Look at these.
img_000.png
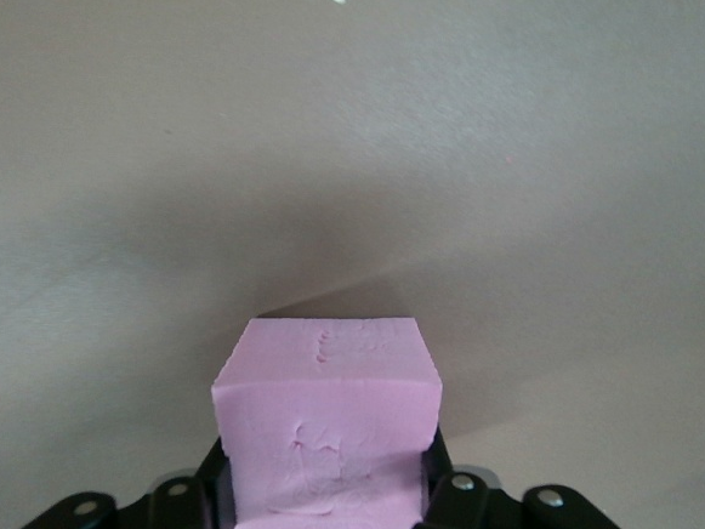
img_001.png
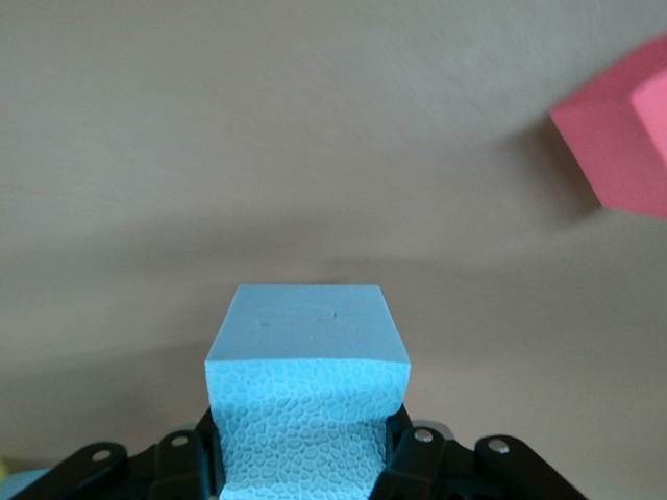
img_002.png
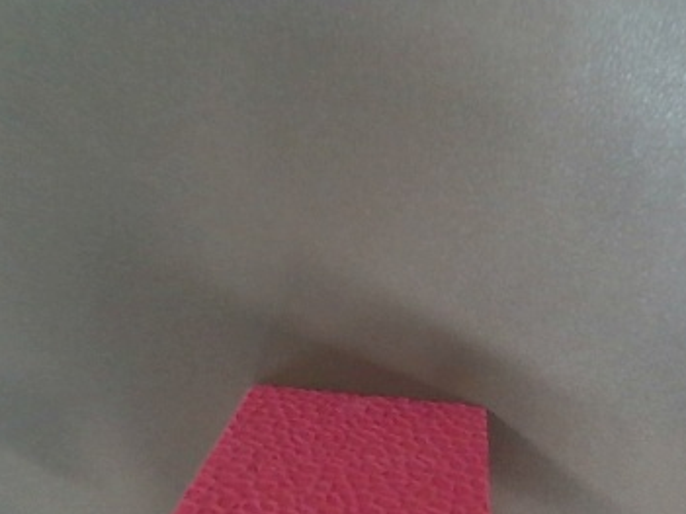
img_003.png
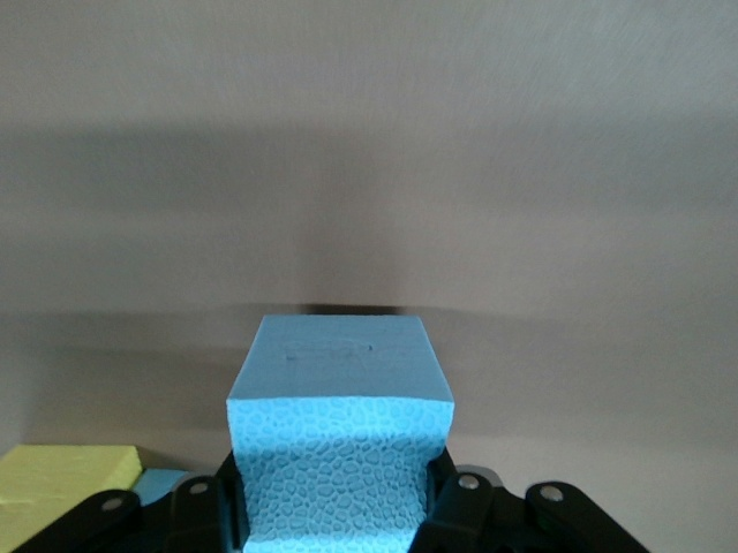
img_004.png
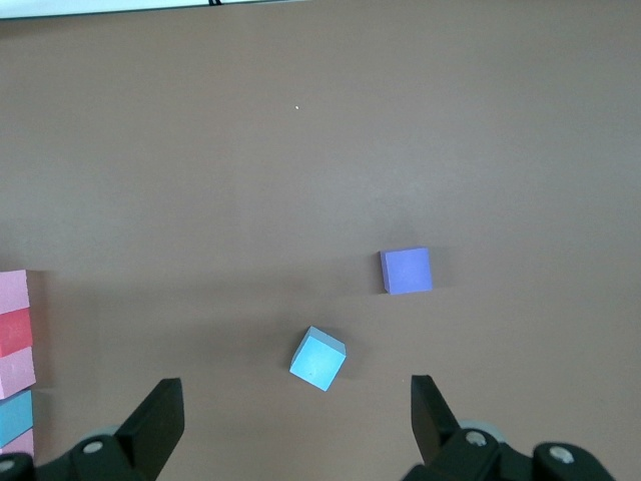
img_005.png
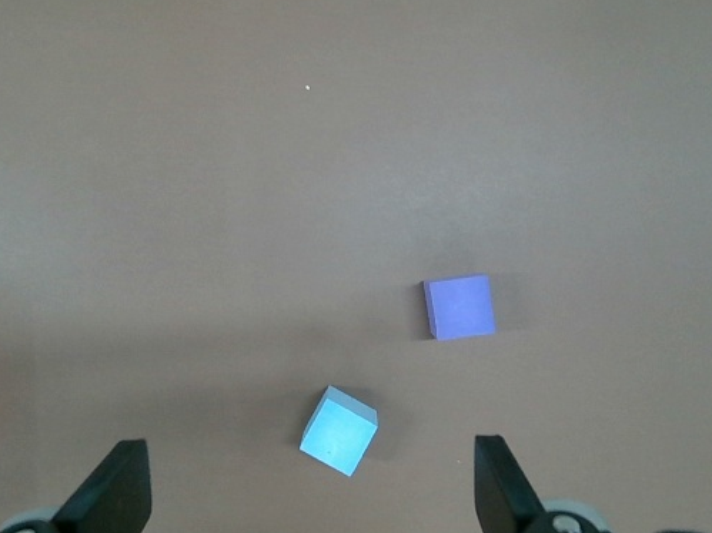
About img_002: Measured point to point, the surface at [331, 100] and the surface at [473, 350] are 66 mm apart.
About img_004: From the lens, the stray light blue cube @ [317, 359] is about 545 mm away.
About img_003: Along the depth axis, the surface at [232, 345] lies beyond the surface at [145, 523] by 90 mm.
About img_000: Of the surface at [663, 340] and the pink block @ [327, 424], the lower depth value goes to the pink block @ [327, 424].
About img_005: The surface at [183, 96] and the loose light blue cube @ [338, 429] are 403 mm apart.
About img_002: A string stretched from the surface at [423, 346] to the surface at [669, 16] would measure 88 mm.
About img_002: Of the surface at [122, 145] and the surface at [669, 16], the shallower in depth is the surface at [669, 16].
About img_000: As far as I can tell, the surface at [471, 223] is 177 mm from the camera.
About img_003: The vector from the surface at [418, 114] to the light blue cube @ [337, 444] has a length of 114 mm.
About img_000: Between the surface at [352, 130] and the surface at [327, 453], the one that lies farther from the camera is the surface at [352, 130].
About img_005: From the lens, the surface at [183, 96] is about 615 mm away.
